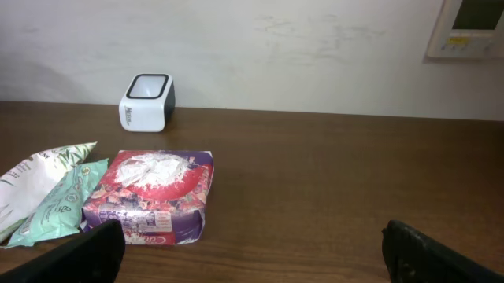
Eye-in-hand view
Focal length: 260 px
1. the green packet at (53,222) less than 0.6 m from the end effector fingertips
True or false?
true
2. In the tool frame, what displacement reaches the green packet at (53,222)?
0.212 m left / 0.123 m down / 0.137 m forward
